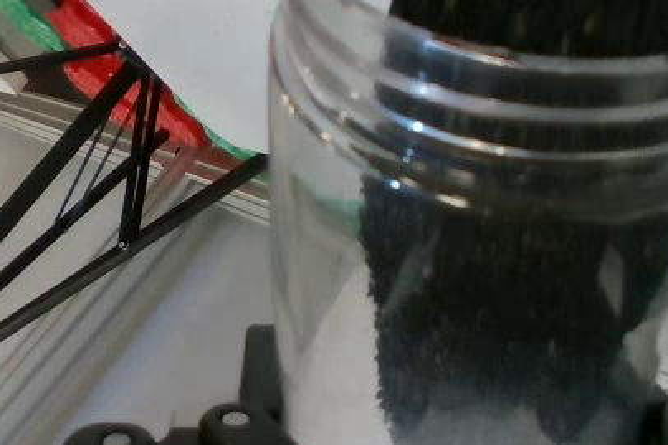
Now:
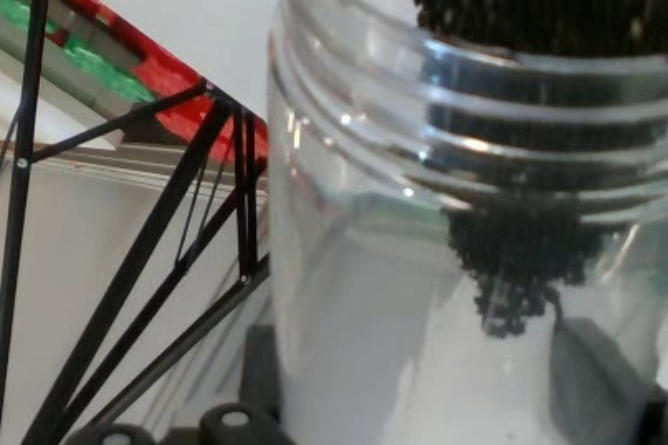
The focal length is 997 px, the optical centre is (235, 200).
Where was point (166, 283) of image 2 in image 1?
[42, 239]
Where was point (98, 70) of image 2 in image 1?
[11, 9]
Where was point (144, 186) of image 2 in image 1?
[34, 136]
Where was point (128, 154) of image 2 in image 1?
[25, 102]
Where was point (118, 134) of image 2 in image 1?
[20, 79]
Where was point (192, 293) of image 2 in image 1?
[68, 254]
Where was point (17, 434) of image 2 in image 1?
out of view
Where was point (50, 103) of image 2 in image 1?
out of view
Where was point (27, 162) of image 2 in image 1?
out of view
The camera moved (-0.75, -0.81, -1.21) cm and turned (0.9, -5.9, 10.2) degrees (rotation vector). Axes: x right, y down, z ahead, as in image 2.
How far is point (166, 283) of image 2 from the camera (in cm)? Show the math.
Same point in image 1: (42, 239)
Lens distortion: small
Without the rotation = (42, 239) rotated by (-0.9, 5.9, -10.2) degrees = (157, 278)
Disparity in x = 157 − 166 = -9 px, too small to triangulate
Estimated depth ≈ 112.1 cm
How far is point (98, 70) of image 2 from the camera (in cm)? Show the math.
Same point in image 1: (11, 9)
Lens distortion: small
Without the rotation = (11, 9) rotated by (-0.9, 5.9, -10.2) degrees = (89, 61)
Disparity in x = 89 − 98 = -9 px, too small to triangulate
Estimated depth ≈ 124.4 cm
